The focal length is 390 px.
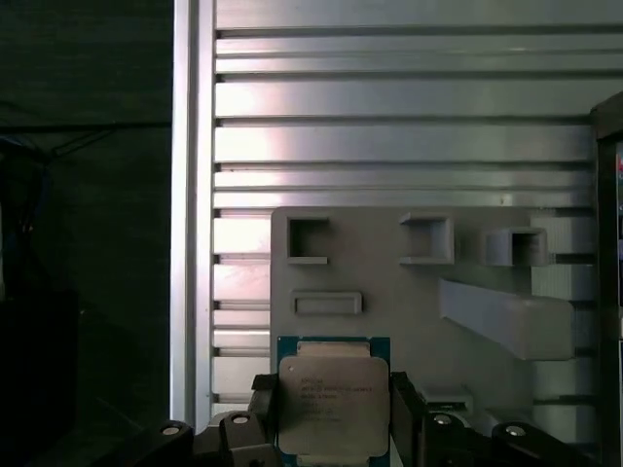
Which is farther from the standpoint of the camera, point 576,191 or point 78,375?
point 78,375

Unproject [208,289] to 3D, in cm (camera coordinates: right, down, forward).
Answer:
(-8.7, 4.5, 33.3)

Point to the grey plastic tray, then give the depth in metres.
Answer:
(389,292), 0.322 metres

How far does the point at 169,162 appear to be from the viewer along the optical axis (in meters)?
1.20

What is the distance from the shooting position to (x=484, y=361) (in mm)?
318

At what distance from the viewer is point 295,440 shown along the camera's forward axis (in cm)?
14.8

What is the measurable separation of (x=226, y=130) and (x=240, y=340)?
0.596 ft

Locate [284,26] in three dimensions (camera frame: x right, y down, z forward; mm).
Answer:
(-22, -186, 339)

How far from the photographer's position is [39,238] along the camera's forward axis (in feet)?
3.95

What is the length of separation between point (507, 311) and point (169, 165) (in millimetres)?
1172

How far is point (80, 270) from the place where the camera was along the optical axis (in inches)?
47.03

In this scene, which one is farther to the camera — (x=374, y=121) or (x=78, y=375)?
(x=78, y=375)

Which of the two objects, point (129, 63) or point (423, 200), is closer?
point (423, 200)

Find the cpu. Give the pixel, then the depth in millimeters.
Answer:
(332, 388), 149 millimeters

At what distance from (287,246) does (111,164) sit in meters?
1.13

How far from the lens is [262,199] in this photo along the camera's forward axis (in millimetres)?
335

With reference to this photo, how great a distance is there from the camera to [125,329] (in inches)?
46.41

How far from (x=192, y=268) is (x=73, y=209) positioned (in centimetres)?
108.4

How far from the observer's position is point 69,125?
1.01 meters
